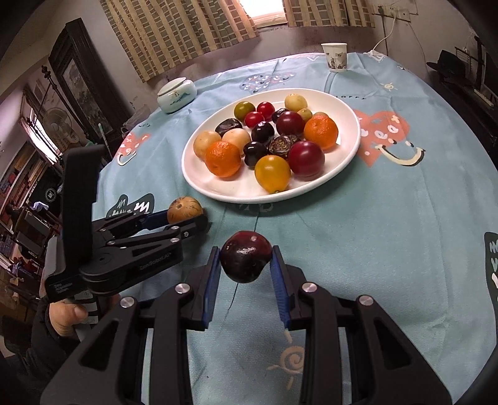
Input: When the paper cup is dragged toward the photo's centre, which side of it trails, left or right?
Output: right
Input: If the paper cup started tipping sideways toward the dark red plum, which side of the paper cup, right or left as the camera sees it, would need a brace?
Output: left
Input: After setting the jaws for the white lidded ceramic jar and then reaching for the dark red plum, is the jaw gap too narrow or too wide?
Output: too wide
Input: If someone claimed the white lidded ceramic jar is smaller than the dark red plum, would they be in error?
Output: yes
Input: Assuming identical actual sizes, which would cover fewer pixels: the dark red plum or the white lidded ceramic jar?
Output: the white lidded ceramic jar
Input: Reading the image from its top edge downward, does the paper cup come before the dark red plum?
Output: yes
